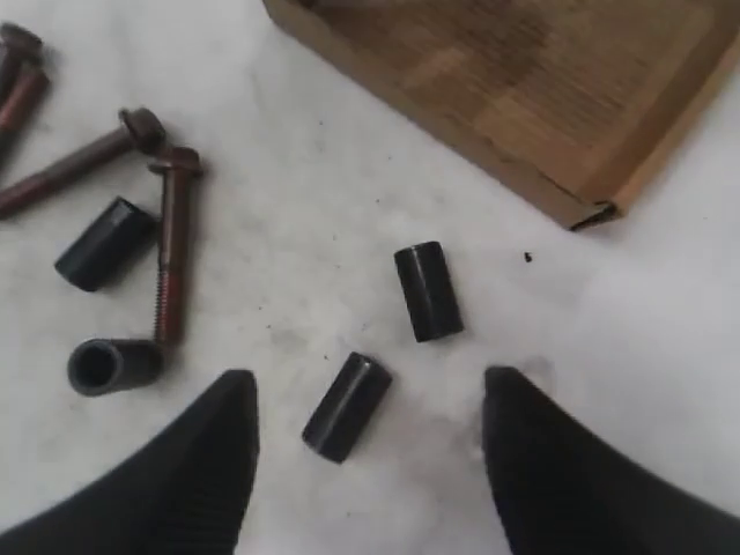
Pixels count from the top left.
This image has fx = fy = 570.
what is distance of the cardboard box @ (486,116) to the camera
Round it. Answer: 0.23 meters.
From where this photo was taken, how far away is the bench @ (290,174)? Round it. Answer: 0.23 meters.
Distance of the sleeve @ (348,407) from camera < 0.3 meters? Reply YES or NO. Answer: YES.
